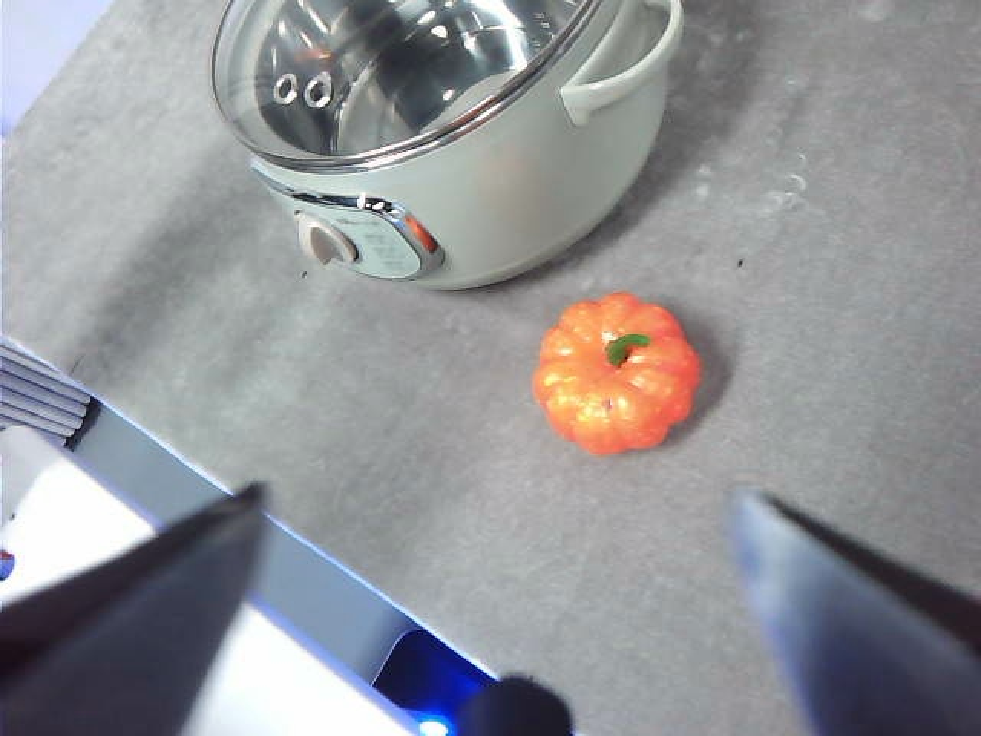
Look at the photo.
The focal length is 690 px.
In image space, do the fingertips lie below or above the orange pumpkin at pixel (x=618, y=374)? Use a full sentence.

In the frame, the fingertips are below the orange pumpkin at pixel (x=618, y=374).

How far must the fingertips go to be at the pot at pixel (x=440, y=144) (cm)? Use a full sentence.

The distance from the fingertips to the pot at pixel (x=440, y=144) is 22.4 cm.

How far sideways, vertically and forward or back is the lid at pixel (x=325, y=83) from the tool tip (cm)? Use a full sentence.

I can touch the lid at pixel (x=325, y=83) with my fingertips by moving 11.8 cm left, 8.1 cm up and 38.9 cm forward.

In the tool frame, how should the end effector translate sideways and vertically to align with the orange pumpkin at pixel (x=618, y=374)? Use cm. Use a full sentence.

Aligning the claw with the orange pumpkin at pixel (x=618, y=374) in the gripper's frame takes 5.6 cm right and 5.1 cm down.

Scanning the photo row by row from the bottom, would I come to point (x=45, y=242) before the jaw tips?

No.

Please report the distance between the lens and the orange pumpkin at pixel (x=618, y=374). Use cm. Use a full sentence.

The z-distance from the camera to the orange pumpkin at pixel (x=618, y=374) is 33.1 cm.

